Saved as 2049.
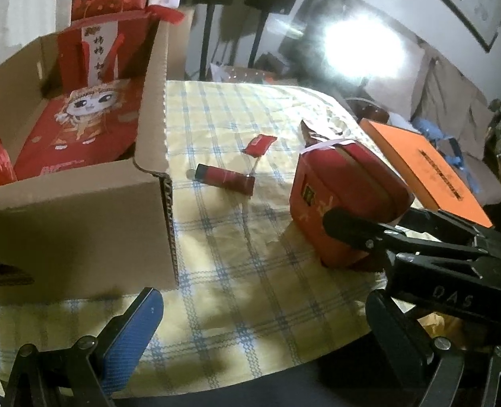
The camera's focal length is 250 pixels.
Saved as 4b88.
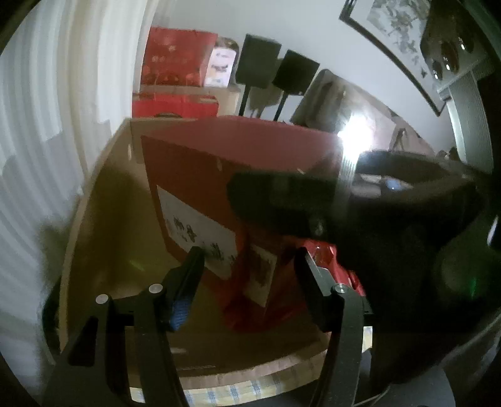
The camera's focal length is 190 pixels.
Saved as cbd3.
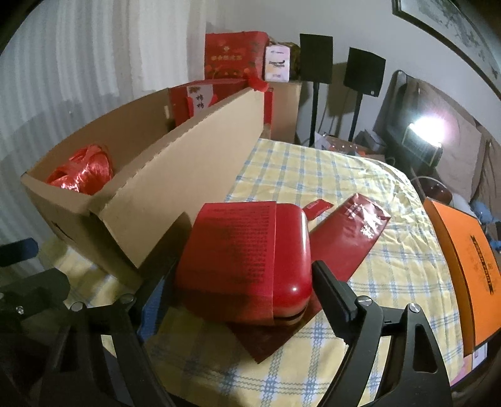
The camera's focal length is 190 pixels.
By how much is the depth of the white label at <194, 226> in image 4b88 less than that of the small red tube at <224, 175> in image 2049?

114 mm

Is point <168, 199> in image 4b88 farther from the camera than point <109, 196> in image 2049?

Yes

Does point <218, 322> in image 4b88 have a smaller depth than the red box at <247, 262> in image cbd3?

No

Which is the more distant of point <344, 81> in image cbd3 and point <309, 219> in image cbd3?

Point <344, 81> in image cbd3

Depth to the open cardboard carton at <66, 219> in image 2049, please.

75 mm

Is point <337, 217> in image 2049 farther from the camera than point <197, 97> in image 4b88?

No

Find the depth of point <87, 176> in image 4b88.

315 mm

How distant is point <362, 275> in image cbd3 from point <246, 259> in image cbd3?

138 mm

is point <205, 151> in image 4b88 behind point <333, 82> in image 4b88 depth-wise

No

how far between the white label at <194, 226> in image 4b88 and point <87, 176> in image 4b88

383 mm

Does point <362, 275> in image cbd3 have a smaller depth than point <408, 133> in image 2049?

Yes

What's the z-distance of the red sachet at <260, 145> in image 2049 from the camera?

284 mm

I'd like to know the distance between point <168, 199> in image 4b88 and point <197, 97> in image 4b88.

570 mm

